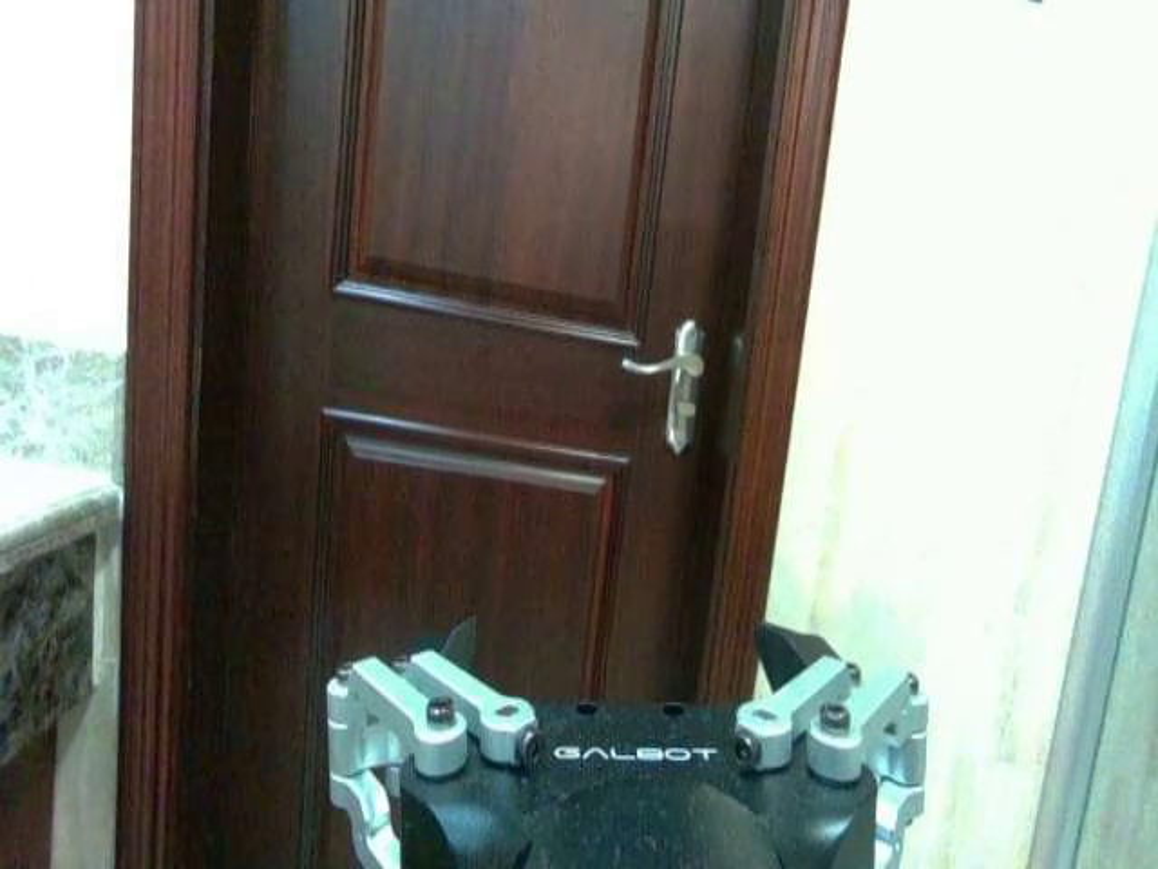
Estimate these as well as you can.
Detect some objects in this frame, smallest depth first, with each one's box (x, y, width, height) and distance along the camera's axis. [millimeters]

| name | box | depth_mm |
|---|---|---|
| marble countertop | [0, 458, 121, 118] | 587 |
| dark brown wooden door | [217, 0, 541, 865] | 804 |

